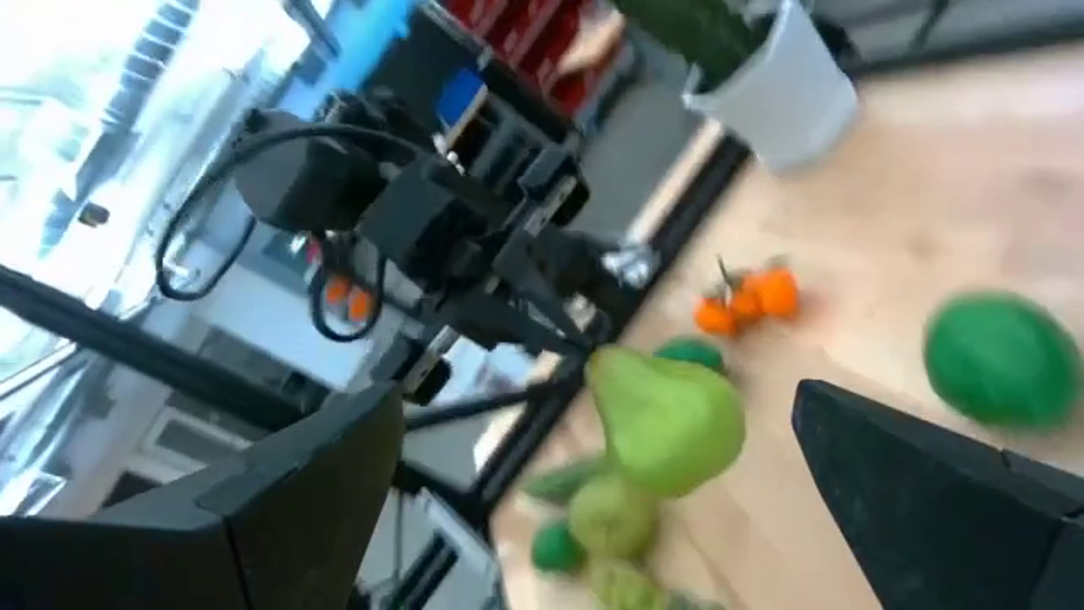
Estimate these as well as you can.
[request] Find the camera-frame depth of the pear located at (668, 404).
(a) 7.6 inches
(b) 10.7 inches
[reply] (b)
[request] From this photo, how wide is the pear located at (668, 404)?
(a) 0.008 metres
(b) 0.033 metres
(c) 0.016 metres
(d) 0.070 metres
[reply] (d)
